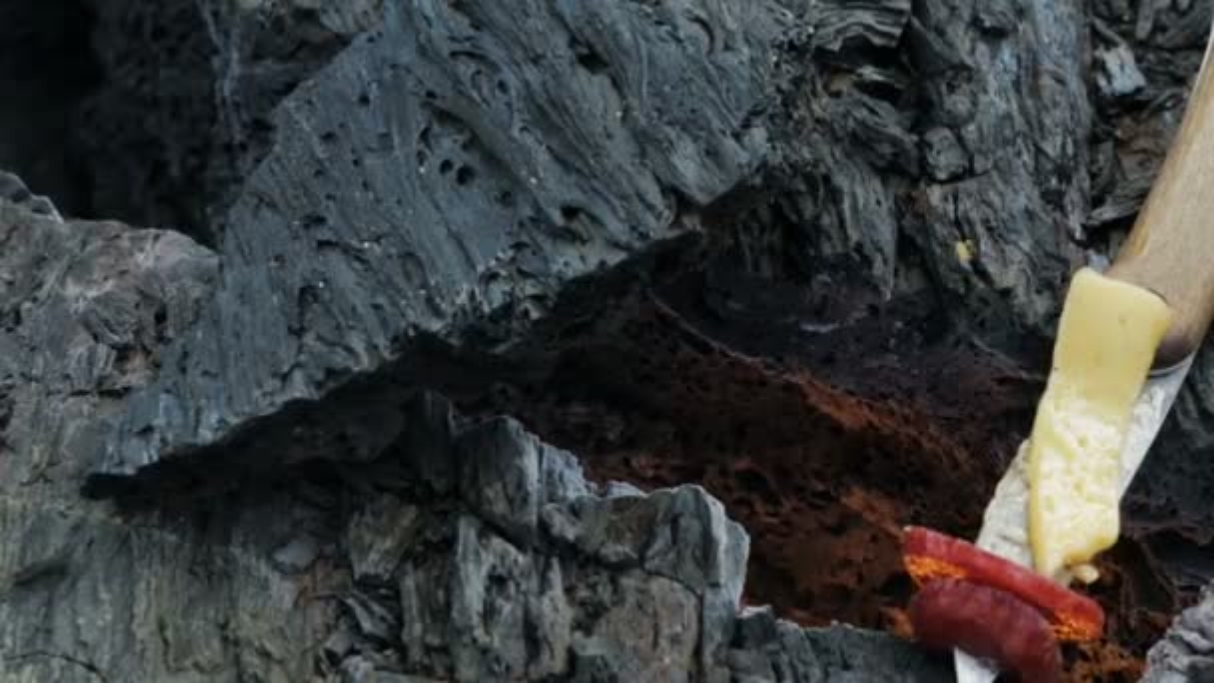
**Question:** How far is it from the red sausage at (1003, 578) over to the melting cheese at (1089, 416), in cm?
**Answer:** 4.2 centimetres or so.

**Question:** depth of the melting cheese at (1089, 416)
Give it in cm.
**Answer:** It's roughly 62.0 centimetres from the lens.

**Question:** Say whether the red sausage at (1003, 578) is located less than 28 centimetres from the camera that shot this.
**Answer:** no

